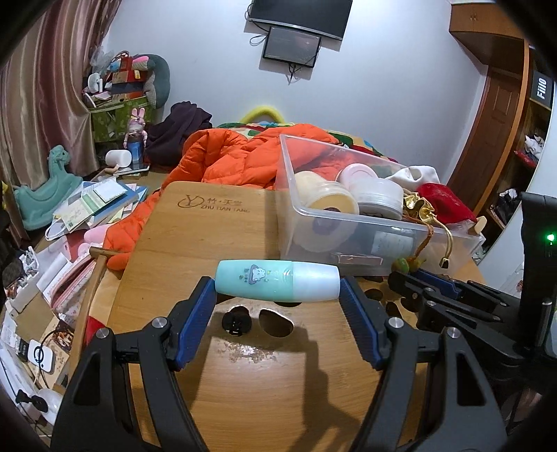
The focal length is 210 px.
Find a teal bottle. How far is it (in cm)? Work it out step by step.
Pixel: (275, 280)
Edge pixels: (214, 278), (339, 283)
Size in pixels = √((339 - 214)² + (283 - 278)²) = 125 px
True size ≈ 6.4 cm
Depth = focal length × true size / size in pixels = 210 × 6.4 / 125 = 10.8 cm
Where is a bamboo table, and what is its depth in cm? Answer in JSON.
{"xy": [216, 236], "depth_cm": 19.9}
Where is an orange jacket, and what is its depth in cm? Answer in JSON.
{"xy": [237, 156], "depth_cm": 38.0}
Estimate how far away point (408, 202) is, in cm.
19.7
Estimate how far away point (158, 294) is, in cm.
14.2
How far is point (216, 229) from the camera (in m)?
0.206
